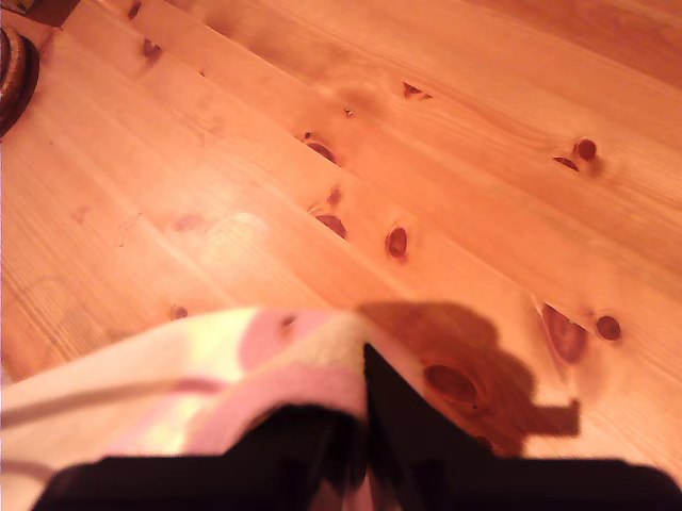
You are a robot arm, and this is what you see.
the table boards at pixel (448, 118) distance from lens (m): 0.392
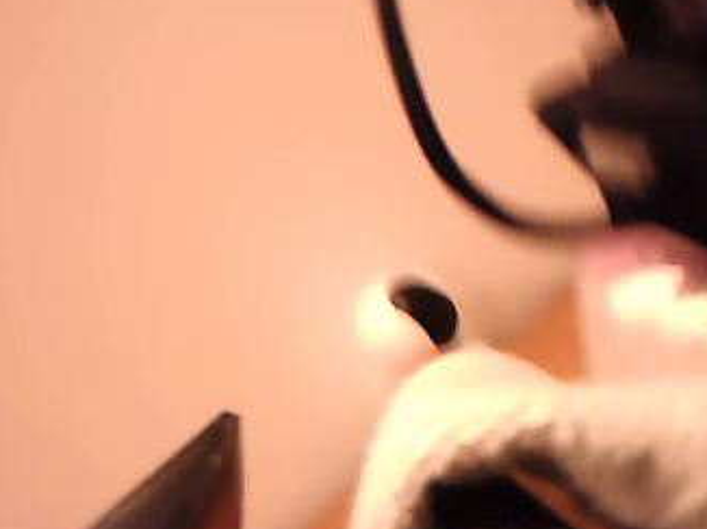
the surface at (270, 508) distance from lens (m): 0.768
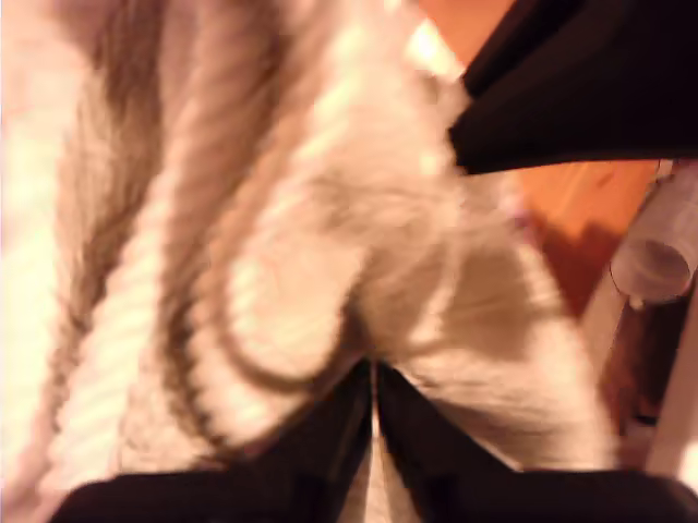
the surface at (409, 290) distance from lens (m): 0.125
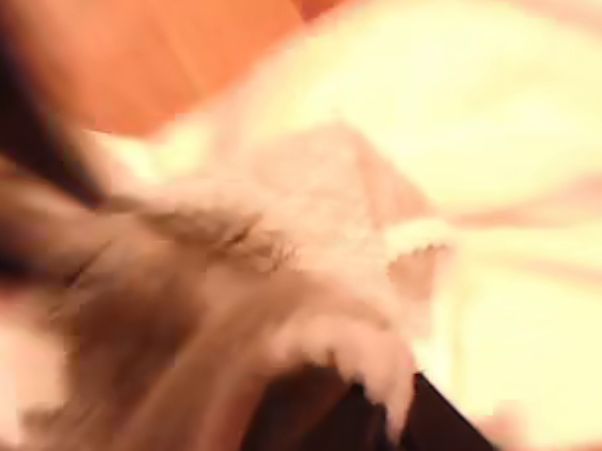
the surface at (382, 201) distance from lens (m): 0.352
